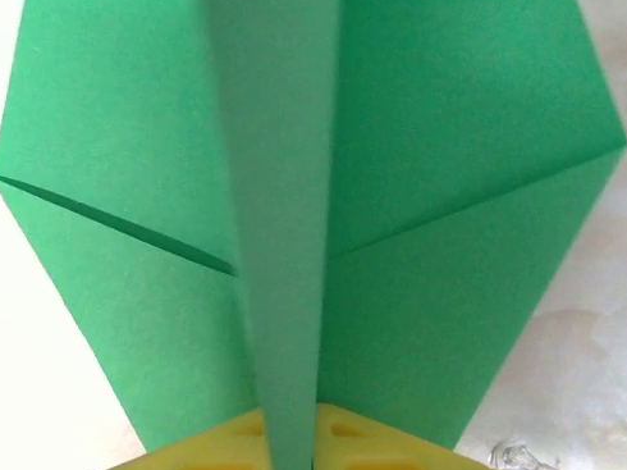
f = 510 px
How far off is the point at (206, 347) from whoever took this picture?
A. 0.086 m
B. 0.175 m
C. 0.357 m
A
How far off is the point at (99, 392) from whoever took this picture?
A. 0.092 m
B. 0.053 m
A
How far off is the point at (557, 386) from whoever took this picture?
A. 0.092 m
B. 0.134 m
A
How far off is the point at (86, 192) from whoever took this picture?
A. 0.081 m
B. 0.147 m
A
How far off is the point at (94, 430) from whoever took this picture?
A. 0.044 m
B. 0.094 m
B
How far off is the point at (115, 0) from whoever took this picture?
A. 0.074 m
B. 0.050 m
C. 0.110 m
A
